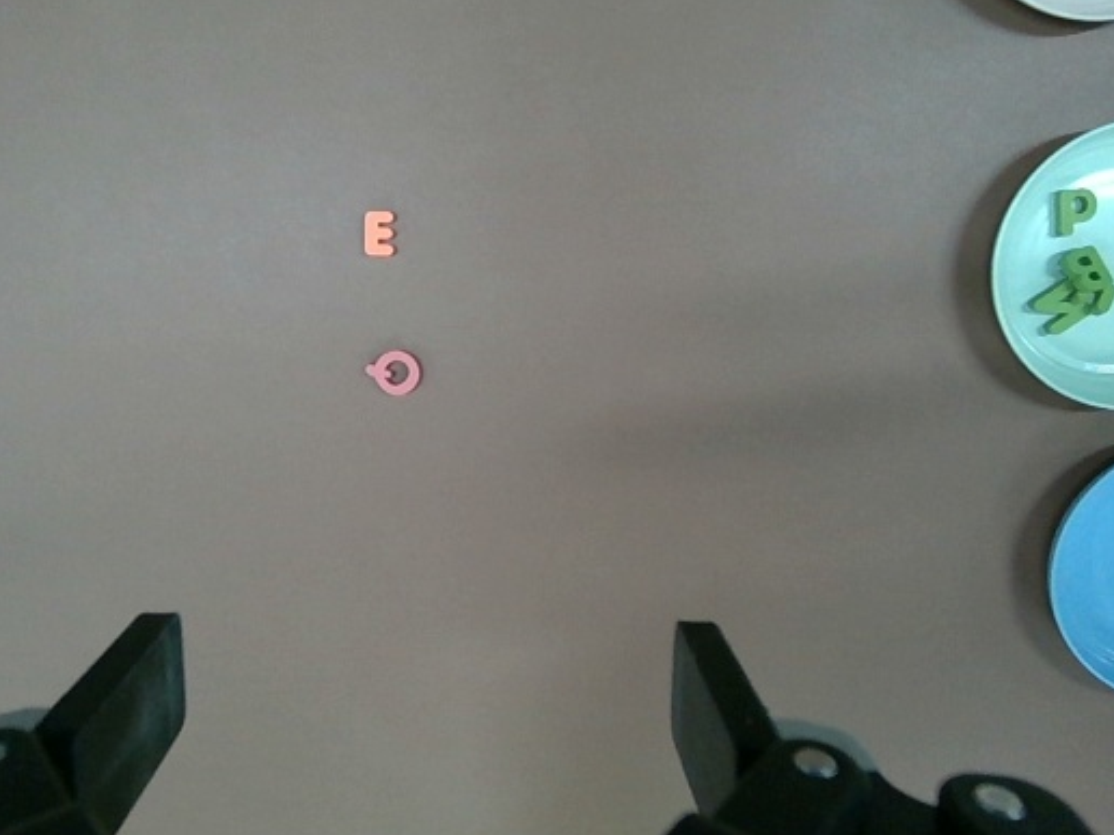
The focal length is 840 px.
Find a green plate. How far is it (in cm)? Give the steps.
Position in the image: (1091, 337)
Opposite edges: (1078, 139), (1078, 400)
Size in pixels = 400 - 139 = 261 px
Physical size ≈ 17.8 cm
Distance from the camera = focal length × physical size / size in pixels = 840 × 17.8 / 261 = 57.3 cm
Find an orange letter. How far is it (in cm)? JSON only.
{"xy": [376, 218], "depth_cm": 59.8}
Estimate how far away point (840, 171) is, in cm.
58.7
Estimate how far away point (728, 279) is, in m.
0.598
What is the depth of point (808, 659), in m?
0.627
